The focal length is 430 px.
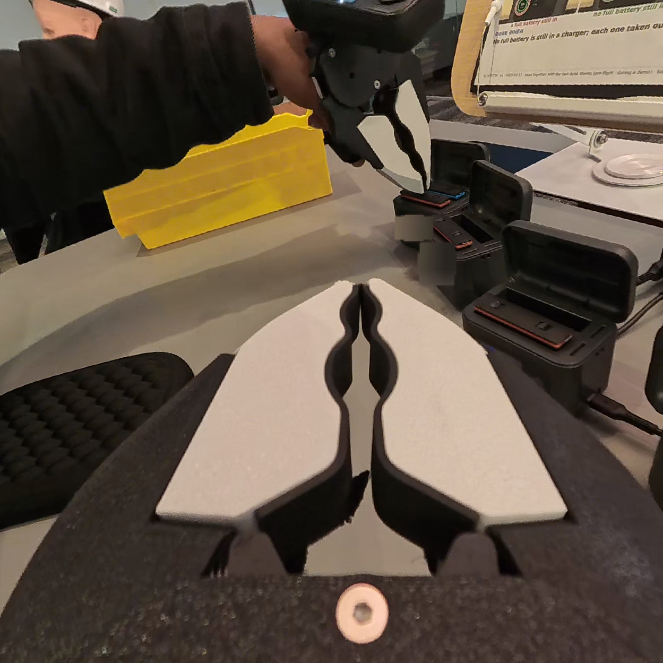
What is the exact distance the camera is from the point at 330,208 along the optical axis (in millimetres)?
562

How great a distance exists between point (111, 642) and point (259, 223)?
566 millimetres

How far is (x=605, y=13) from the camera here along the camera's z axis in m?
0.311

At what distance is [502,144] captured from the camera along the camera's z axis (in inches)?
23.34

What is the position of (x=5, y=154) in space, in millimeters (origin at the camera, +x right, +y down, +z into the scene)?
(-234, -130, 323)

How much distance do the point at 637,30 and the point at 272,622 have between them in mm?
428

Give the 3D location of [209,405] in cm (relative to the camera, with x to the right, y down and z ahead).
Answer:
(-2.3, 1.4, 8.5)

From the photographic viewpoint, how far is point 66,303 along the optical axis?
53.0 cm

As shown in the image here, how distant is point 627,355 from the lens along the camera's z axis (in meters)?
0.256

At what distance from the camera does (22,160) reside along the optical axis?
329mm

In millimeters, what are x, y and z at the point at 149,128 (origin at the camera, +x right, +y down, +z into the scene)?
(-143, -164, 345)

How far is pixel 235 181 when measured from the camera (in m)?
0.559

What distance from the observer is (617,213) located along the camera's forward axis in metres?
0.384

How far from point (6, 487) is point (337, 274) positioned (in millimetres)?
293

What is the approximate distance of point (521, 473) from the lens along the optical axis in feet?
0.226
